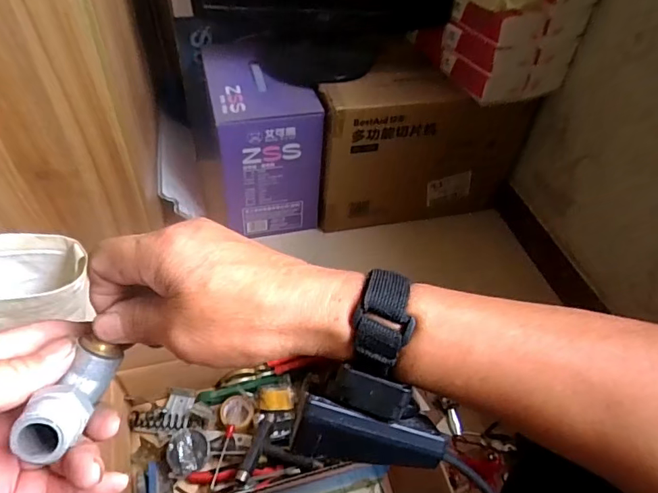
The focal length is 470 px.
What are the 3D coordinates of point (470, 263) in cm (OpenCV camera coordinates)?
(31.3, 3.7, 104.8)

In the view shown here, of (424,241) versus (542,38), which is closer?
(542,38)

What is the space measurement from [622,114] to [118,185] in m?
0.802

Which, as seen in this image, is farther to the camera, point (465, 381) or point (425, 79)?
point (425, 79)

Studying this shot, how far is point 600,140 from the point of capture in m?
0.805

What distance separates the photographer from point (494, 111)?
0.861 meters

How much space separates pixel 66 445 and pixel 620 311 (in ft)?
2.837

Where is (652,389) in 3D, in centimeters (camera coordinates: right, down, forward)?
(13.2, 5.9, 19.4)

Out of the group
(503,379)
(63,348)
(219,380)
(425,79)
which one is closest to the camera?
(503,379)

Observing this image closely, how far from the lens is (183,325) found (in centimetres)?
22.0

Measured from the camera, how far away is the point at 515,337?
0.214 metres

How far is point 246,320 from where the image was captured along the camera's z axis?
219 mm

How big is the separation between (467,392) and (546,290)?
0.809 metres

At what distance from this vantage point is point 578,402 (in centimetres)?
19.9

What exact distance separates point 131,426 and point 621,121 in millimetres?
889

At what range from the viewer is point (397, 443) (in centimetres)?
21.8

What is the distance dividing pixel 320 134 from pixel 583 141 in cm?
46.6

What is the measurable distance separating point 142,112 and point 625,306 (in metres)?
0.914

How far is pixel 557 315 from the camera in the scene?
8.83 inches

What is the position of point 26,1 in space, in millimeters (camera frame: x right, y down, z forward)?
(-336, -271, 525)

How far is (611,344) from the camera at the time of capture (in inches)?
8.19

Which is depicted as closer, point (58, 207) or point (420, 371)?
point (420, 371)

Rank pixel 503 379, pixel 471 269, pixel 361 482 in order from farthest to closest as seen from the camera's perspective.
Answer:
pixel 471 269
pixel 361 482
pixel 503 379
